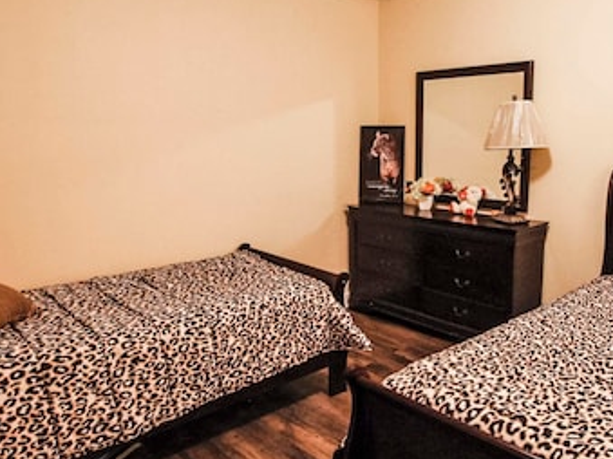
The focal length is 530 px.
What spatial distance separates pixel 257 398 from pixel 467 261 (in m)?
1.50

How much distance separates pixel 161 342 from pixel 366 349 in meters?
1.08

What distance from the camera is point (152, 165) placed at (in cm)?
334

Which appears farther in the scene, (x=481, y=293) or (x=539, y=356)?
(x=481, y=293)

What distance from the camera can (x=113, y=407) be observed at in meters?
2.22

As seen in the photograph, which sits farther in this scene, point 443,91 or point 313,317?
point 443,91

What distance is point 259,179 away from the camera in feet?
12.5

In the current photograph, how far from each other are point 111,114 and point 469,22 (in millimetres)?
2397

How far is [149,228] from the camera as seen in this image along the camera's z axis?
11.1ft

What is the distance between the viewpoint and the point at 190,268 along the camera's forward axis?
3.33 metres

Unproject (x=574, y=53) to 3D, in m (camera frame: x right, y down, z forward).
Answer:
(1.63, -1.07, 3.03)

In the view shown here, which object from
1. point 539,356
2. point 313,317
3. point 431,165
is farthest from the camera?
point 431,165

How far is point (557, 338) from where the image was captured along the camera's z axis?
6.68 feet

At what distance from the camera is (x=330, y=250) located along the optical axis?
431 cm

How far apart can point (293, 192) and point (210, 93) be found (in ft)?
3.08

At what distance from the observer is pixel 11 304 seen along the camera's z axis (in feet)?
7.97

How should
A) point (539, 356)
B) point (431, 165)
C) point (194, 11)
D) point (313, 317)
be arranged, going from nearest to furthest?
point (539, 356)
point (313, 317)
point (194, 11)
point (431, 165)

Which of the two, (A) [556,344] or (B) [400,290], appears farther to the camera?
(B) [400,290]

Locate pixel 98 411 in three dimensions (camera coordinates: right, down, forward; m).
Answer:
(-0.77, 0.69, 2.18)

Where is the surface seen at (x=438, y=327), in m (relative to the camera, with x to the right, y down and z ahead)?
(0.91, 0.67, 3.55)

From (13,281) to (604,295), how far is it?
3.02 m

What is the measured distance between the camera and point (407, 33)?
4055 millimetres

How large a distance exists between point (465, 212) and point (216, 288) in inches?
67.6
